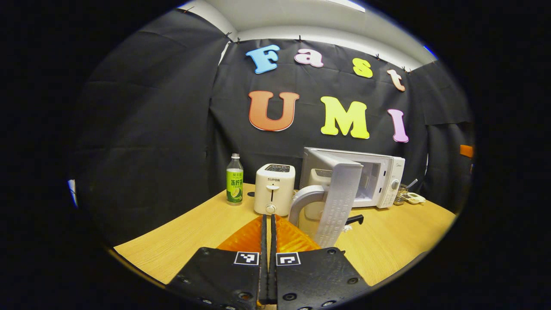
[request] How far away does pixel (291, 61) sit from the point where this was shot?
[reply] 0.757 m.
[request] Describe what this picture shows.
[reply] A fisheye view from a gripper shows a wooden table with a green-labelled bottle, a white toaster and an open white microwave in front of a black backdrop with colourful letters.
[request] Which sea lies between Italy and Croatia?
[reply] The Adriatic Sea lies between Italy and Croatia.
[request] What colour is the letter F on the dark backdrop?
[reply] Blue
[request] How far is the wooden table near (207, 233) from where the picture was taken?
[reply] 0.265 m.
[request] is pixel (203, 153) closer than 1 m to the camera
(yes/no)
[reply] Yes.
